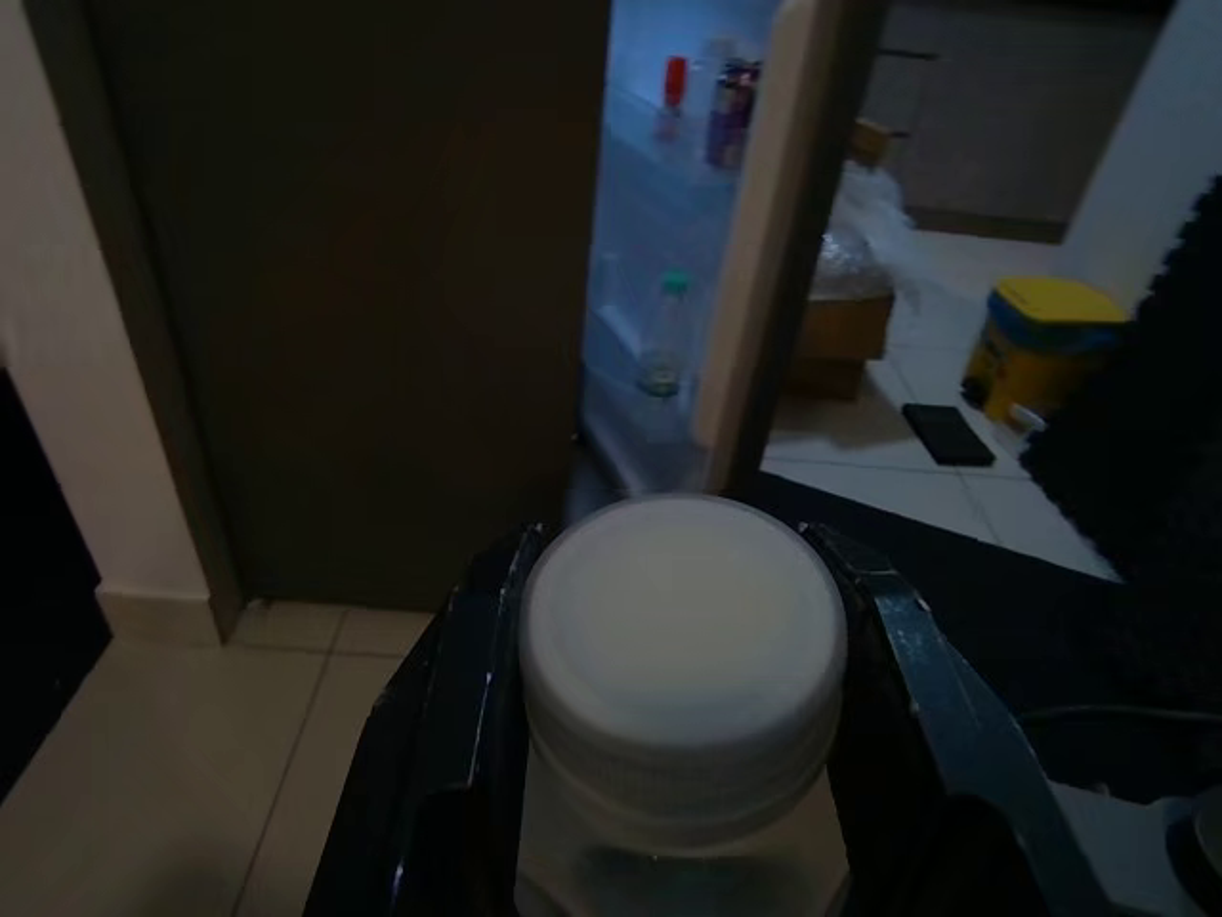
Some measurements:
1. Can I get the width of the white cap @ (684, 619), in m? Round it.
About 0.03 m across.
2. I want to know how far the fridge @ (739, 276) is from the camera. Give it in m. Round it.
Around 0.92 m.
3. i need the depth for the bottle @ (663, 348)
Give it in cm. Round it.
It's 113 cm away.
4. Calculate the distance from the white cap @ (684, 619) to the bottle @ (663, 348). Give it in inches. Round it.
~42 in
